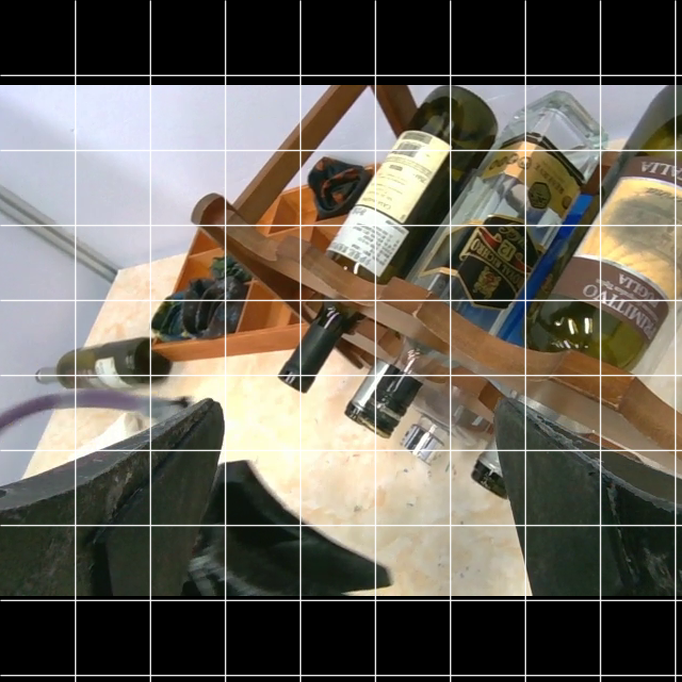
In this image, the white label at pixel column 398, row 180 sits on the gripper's right.
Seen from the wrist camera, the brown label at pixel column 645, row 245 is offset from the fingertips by 15.8 cm to the right.
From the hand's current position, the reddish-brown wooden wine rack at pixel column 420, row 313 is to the right.
